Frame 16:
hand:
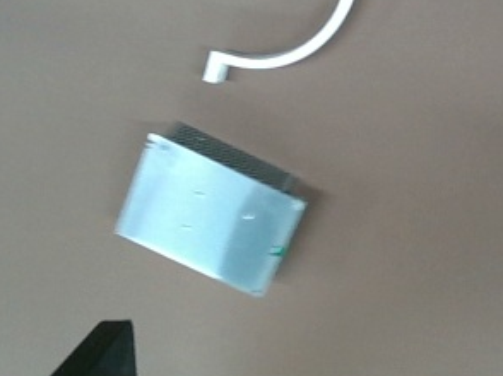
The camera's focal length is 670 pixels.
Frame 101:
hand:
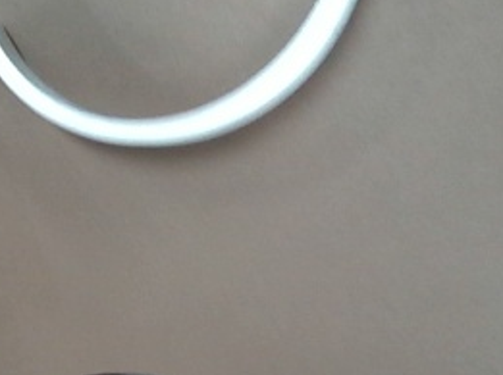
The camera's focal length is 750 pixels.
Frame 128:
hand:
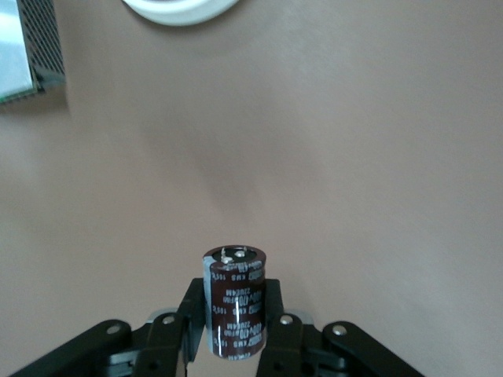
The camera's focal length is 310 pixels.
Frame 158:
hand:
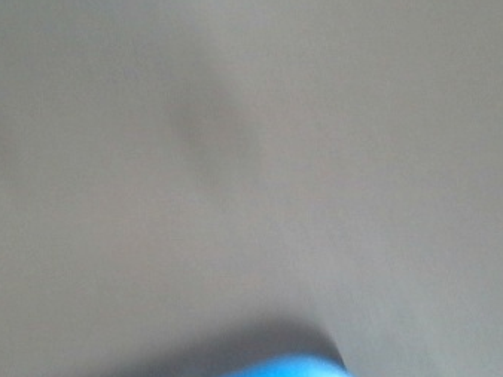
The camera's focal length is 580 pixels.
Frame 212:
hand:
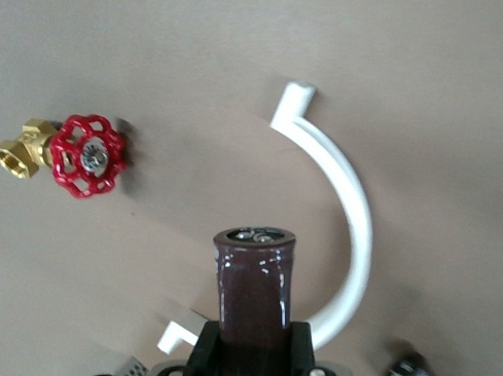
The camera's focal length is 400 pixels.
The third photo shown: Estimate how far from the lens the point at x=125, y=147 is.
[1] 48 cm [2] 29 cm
2
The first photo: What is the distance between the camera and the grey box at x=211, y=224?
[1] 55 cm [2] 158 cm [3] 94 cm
1
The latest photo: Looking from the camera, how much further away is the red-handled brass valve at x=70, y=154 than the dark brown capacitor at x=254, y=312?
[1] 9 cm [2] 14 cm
1
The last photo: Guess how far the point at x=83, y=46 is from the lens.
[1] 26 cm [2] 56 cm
1
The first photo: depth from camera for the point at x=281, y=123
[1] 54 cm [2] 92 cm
1
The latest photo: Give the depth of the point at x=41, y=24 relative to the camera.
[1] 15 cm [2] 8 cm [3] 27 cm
3
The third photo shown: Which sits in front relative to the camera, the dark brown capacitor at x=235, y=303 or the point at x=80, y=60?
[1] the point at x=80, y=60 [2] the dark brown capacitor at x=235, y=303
2
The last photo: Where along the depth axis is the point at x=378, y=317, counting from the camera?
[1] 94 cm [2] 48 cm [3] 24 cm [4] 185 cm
3
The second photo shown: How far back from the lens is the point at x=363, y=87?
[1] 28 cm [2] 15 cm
1
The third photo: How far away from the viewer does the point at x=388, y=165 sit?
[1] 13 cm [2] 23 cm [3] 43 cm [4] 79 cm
2
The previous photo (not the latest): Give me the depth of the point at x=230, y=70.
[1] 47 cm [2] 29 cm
2
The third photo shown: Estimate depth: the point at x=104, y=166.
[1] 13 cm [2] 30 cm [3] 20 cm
2
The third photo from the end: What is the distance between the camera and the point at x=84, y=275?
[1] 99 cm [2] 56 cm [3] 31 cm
3
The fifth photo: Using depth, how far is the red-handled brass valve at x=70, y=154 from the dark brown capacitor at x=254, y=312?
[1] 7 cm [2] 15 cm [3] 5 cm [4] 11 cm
2
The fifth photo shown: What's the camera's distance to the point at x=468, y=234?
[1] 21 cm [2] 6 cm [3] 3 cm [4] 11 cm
1
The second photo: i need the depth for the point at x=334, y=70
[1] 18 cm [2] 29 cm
2
